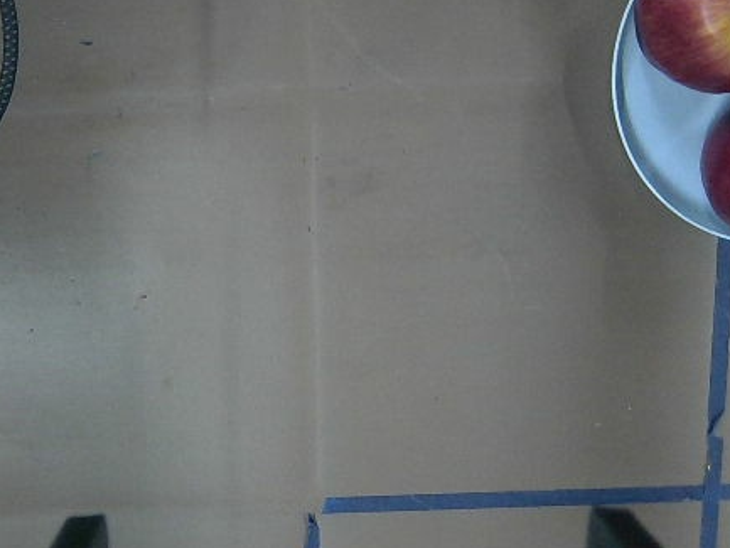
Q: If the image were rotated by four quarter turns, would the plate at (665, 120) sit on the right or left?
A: right
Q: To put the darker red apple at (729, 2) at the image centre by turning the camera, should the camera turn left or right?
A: right
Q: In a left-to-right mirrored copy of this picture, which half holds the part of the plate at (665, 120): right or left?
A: left
